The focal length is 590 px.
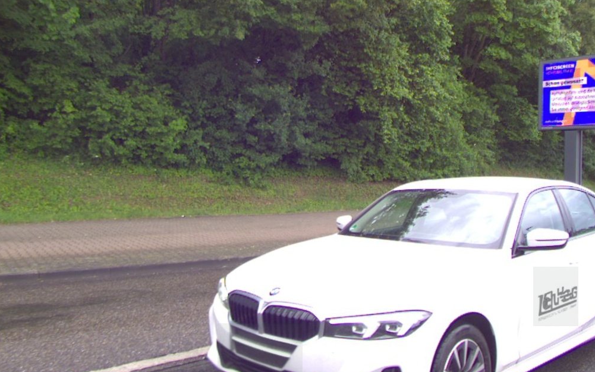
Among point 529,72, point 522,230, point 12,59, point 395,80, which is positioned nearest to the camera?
point 522,230

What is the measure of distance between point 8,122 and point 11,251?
26.9 ft

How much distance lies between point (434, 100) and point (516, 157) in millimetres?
13451

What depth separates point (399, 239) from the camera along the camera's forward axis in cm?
430

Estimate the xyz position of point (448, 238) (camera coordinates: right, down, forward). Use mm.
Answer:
(1411, 475, 5627)

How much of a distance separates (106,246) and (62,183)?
6.67 metres

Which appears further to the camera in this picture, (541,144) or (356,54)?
(541,144)

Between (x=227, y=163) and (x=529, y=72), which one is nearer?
(x=227, y=163)

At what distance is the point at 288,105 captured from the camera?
19266 millimetres

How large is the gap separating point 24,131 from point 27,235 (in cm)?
670

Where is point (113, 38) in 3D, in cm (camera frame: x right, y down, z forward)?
(-547, -422, 1721)

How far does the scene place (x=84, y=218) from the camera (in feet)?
45.7

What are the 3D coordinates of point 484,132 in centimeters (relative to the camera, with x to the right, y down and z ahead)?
(892, -248, 2869)

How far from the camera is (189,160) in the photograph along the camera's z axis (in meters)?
18.7

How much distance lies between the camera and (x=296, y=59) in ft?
63.1

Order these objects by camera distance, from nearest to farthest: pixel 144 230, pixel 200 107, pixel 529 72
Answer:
pixel 144 230, pixel 200 107, pixel 529 72

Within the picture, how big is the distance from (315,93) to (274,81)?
1500 mm

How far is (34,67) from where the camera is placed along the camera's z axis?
15926 mm

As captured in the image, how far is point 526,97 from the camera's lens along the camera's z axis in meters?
30.1

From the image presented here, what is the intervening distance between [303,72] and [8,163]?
9336mm

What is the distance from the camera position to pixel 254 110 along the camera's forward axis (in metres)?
18.5

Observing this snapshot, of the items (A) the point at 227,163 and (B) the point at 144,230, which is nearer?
(B) the point at 144,230

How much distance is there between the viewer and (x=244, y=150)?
2021 cm
